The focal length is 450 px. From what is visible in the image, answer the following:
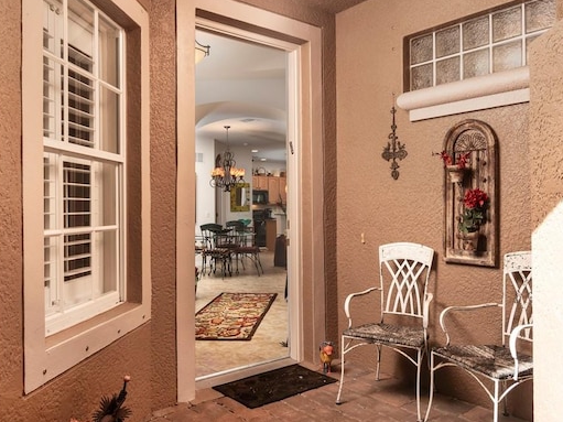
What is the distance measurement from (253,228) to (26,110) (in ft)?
36.3

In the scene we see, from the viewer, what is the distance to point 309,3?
353 cm

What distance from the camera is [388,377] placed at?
3.32 meters

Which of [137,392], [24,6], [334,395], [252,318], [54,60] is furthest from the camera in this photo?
[252,318]

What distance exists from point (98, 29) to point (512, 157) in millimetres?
2446

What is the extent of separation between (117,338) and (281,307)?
3.65m

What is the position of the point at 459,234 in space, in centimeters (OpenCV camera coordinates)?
(117, 15, 294)

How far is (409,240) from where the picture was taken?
3.25 metres

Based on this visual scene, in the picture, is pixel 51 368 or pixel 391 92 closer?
pixel 51 368

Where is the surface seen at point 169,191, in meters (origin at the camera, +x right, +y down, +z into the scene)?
(-0.70, -0.12, 2.82)

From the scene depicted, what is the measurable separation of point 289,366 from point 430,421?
3.94 ft

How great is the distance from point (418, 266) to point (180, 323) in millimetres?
1708

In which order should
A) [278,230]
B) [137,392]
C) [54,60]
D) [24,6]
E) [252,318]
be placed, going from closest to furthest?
[24,6] < [54,60] < [137,392] < [252,318] < [278,230]

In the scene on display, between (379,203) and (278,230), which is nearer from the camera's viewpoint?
(379,203)

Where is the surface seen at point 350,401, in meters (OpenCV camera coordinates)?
(0.45, 1.24, 2.91)

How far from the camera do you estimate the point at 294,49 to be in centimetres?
360

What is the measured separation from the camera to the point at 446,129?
301 centimetres

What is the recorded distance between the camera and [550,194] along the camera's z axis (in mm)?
1426

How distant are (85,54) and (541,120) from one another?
2030 millimetres

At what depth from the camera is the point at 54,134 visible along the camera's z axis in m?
1.96

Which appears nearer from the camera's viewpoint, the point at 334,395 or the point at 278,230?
the point at 334,395

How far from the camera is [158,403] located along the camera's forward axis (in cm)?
276

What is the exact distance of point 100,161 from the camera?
2297mm
